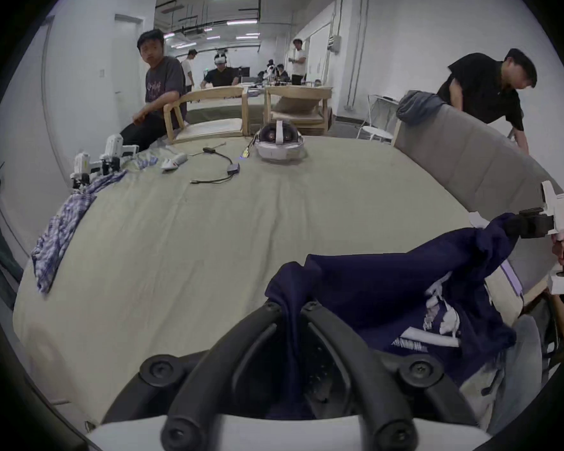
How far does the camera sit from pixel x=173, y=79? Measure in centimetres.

80.3

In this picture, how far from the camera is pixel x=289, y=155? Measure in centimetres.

62.4

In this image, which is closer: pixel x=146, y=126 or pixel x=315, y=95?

pixel x=146, y=126

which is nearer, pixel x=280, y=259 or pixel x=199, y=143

pixel x=280, y=259

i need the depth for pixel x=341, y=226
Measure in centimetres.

42.0

